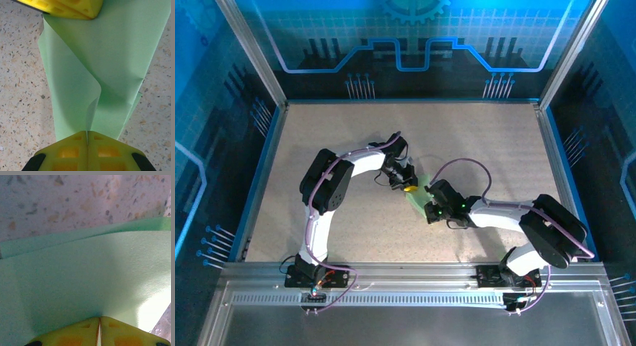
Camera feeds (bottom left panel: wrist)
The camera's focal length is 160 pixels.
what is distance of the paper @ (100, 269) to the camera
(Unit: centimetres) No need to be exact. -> 7 centimetres.
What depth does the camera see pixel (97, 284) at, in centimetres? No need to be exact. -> 7 centimetres.
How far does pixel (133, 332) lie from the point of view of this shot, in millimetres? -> 69 millimetres.
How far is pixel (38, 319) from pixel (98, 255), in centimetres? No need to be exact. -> 3 centimetres.
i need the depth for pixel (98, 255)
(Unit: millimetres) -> 62 millimetres.
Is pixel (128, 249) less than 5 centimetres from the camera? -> No.
